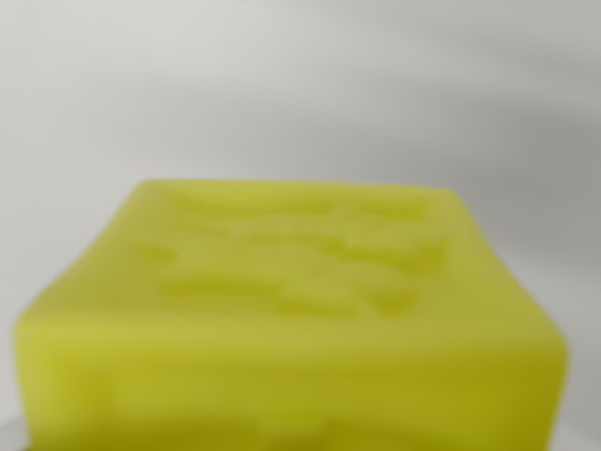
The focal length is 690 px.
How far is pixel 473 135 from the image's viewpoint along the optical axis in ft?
1.126

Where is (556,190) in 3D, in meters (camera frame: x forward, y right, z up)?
(0.353, 0.130, 0.018)

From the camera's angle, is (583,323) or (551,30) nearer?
(551,30)

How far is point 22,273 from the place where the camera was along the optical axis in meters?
0.364

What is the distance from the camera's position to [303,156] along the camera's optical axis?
1.133 ft

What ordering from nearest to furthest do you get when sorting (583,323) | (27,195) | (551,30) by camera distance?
(551,30), (27,195), (583,323)

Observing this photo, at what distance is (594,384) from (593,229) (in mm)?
92

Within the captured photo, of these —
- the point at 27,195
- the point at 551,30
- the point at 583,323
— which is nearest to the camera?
the point at 551,30

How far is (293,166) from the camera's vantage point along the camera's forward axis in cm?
34.7

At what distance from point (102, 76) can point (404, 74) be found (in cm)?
14.6

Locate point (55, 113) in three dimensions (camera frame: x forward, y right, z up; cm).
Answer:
(33.7, -12.1, 5.5)

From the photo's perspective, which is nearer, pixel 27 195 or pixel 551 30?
pixel 551 30

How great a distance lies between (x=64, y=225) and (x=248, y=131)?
108mm

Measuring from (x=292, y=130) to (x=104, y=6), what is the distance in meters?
0.106

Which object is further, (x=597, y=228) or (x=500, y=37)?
(x=597, y=228)

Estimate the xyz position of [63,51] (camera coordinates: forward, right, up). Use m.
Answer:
(0.328, -0.113, 0.084)

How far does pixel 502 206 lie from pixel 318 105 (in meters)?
0.108

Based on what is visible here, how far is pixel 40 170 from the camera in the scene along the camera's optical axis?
347 millimetres

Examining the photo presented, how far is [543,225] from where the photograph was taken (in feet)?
1.178

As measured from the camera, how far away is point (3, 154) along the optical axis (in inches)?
13.52

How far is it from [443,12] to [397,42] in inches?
1.00

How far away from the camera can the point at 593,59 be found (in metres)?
0.332

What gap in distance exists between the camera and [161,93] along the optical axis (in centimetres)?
33.5
